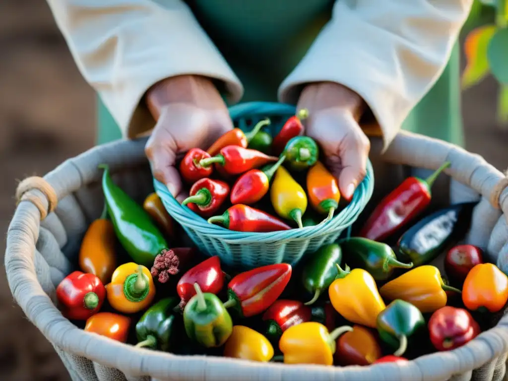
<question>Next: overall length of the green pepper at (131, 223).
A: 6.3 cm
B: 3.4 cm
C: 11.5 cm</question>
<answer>C</answer>
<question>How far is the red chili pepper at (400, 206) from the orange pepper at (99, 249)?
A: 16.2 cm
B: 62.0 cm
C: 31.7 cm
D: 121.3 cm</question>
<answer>C</answer>
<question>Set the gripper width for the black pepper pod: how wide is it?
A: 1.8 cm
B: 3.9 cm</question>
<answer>B</answer>
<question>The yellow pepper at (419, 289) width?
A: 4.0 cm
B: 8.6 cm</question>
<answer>A</answer>
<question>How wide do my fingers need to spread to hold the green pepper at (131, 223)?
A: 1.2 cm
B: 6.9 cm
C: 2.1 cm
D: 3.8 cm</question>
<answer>D</answer>
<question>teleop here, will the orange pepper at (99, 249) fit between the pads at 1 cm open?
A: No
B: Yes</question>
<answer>A</answer>
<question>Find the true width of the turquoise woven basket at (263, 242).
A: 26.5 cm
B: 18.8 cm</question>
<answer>B</answer>
